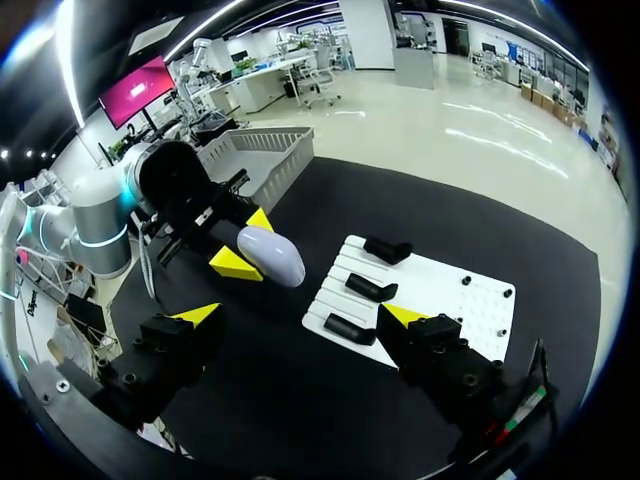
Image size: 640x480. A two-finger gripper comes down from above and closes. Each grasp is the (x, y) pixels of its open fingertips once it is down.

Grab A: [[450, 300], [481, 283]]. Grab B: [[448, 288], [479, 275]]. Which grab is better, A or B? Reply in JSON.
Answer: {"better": "B", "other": "slips"}

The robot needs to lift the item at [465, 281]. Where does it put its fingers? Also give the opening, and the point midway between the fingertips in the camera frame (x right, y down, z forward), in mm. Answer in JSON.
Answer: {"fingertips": [[457, 273], [472, 290]], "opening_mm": 36, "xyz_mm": [222, 69, 233]}

